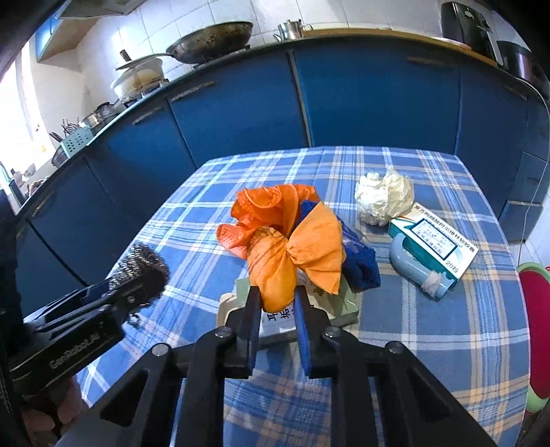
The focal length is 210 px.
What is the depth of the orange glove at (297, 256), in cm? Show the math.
Actual size ≈ 5.6 cm
Endpoints: (248, 272), (342, 243)
Size in the image = √((342 − 248)² + (272 − 243)²) = 98 px
Depth = focal length × actual size / size in the image = 210 × 5.6 / 98 = 12.0 cm
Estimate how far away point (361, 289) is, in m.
0.163
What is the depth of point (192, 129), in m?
0.540
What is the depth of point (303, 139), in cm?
52.7
